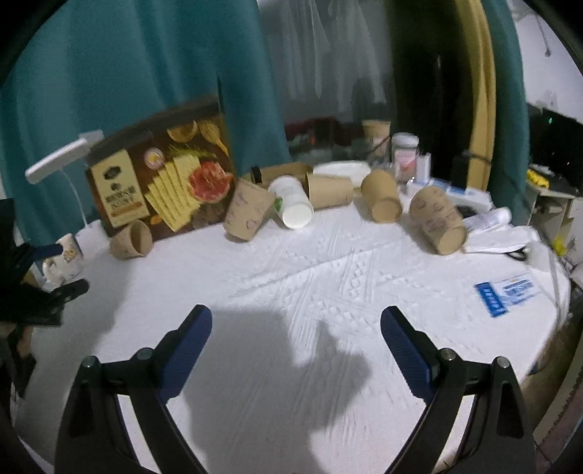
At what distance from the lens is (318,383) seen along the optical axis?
0.168 metres

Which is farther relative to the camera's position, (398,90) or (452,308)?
(398,90)

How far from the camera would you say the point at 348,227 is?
368 mm

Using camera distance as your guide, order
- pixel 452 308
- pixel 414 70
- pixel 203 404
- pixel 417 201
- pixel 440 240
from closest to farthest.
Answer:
pixel 203 404, pixel 452 308, pixel 440 240, pixel 417 201, pixel 414 70

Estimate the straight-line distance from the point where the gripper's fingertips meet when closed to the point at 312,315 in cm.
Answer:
11.3

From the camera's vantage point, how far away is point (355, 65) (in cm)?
86.7

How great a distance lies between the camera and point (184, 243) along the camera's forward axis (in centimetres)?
40.9

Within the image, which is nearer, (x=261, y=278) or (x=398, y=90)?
(x=261, y=278)

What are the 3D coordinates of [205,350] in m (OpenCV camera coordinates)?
(-0.096, 0.114, 0.208)

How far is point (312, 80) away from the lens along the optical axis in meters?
0.794

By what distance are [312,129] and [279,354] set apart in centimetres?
90.5

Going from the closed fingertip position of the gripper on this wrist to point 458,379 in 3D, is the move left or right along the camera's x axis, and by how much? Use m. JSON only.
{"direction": "right", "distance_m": 0.056}

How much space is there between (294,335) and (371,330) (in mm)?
77

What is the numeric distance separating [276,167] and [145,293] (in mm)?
397

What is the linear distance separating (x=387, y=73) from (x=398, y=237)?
1086mm

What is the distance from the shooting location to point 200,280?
0.308 metres

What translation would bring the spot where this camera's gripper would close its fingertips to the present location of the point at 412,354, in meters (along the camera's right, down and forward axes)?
(0.047, 0.009, -0.055)

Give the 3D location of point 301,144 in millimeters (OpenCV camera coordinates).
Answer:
(30, -421, 882)

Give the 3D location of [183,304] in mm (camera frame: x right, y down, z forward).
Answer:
(-151, 81, 269)

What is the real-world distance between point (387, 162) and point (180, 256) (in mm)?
520

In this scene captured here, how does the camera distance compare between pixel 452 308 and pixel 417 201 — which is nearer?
pixel 452 308

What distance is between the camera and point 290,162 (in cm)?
55.1

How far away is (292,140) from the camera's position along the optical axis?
0.858 meters

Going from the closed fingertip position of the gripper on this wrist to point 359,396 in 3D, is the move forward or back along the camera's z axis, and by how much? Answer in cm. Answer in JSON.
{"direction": "forward", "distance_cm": 2.1}

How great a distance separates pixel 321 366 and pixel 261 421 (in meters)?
0.074

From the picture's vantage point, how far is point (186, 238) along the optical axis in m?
0.423

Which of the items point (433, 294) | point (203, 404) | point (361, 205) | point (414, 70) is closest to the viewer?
point (203, 404)
